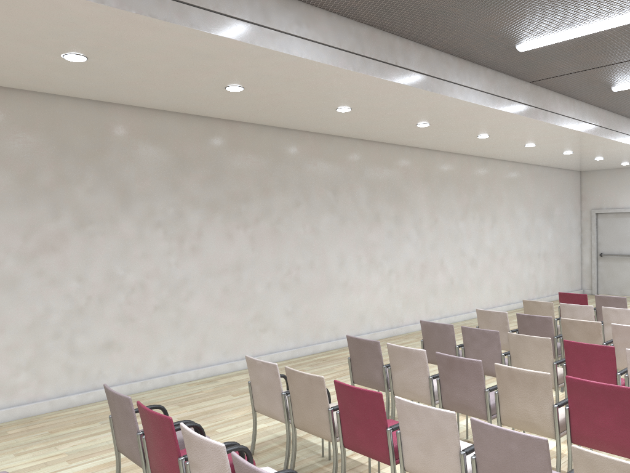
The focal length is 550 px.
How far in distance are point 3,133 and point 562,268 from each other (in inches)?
535

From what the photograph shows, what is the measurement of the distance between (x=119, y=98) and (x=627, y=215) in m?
13.7

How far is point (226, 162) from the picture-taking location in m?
7.59

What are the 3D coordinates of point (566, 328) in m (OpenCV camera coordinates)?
(2.92, 1.06, 6.34)

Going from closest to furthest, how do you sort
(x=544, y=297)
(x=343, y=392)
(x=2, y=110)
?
(x=343, y=392), (x=2, y=110), (x=544, y=297)

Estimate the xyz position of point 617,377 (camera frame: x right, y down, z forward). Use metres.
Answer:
(2.68, 1.24, 4.84)

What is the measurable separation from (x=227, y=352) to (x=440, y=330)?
306 centimetres

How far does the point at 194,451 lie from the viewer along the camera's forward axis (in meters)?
2.95

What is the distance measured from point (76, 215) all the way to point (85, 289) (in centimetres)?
86

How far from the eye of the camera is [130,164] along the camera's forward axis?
667 centimetres

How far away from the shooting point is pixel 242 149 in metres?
7.77

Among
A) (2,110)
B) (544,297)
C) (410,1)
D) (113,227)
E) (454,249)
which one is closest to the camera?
(410,1)

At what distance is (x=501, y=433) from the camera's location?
9.56 feet

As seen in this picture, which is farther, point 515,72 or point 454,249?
point 454,249

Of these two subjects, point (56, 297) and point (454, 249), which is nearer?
point (56, 297)

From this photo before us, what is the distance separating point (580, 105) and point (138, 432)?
8.41m

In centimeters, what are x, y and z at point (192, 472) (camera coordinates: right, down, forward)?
(-69, 133, 308)

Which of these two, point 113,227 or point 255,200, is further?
point 255,200

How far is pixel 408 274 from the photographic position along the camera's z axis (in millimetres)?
10310

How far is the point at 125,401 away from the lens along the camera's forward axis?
141 inches

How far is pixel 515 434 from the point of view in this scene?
2853 mm

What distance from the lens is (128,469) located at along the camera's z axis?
4.52 m

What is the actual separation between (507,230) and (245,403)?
28.6 feet
